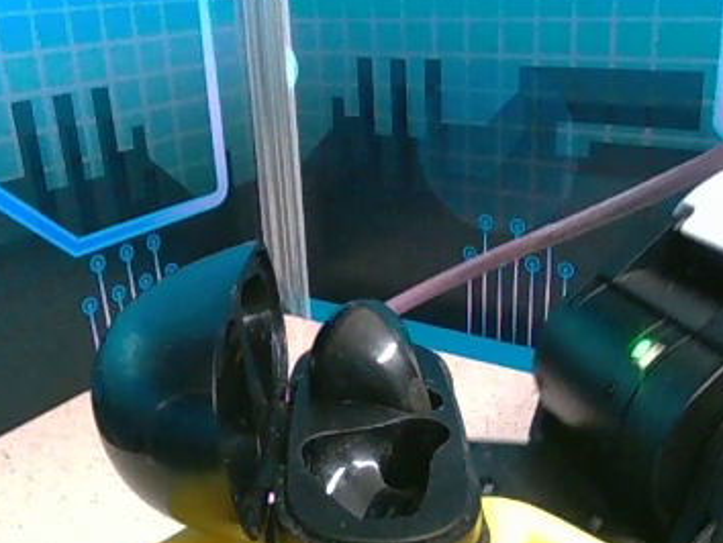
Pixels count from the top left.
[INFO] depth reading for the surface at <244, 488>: 7 cm
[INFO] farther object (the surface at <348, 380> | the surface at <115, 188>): the surface at <115, 188>
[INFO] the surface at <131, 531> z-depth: 60 cm
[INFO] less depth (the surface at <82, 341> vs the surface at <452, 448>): the surface at <452, 448>
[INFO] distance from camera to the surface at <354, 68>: 89 cm
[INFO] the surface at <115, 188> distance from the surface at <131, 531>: 36 cm
